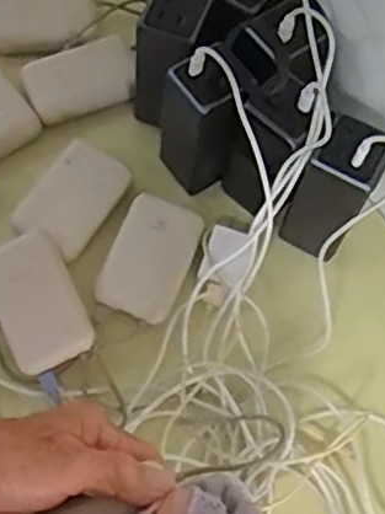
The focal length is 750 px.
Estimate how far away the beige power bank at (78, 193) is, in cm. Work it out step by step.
Endpoints: (86, 141), (20, 232)
Real span ~ 9.3 cm
Apparent span = sqrt((86 - 20)**2 + (232 - 141)**2) = 112 px
Depth = focal length * real span / apparent span = 750 * 9.3 / 112 = 62.3 cm
